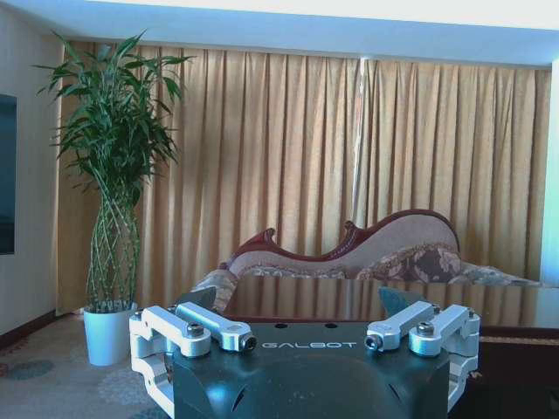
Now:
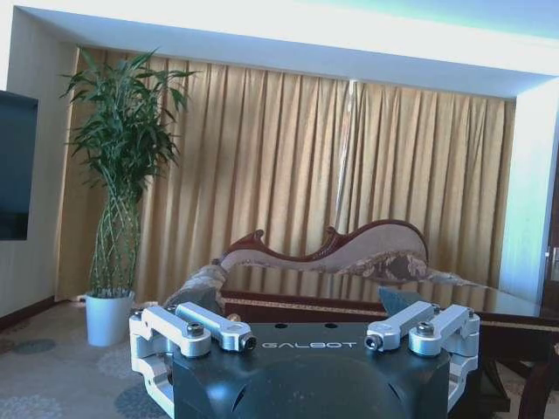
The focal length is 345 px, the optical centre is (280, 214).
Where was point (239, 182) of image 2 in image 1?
[245, 178]
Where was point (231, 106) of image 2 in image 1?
[232, 94]
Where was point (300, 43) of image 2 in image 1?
[304, 15]
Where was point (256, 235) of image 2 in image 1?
[266, 234]
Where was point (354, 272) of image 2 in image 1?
[378, 271]
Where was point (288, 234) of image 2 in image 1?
[302, 231]
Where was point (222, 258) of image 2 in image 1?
[230, 262]
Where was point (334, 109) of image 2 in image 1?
[344, 91]
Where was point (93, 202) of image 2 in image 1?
[89, 208]
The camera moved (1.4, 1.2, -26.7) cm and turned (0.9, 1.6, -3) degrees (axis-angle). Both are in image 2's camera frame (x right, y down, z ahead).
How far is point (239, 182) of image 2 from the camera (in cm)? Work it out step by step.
Match in image 1: (245, 178)
Lens distortion: small
With the camera's turn undone = (245, 178) rotated by (-0.9, -1.6, 3) degrees = (237, 181)
Shift in x = 237 - 239 = -2 px, too small to triangulate
Estimated depth: about 322.2 cm
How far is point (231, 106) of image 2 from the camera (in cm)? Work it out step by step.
Match in image 1: (232, 94)
Lens distortion: small
With the camera's turn undone = (232, 94) rotated by (-0.9, -1.6, 3) degrees = (229, 97)
Shift in y = 97 - 106 = -9 px, too small to triangulate
Estimated depth: about 319.7 cm
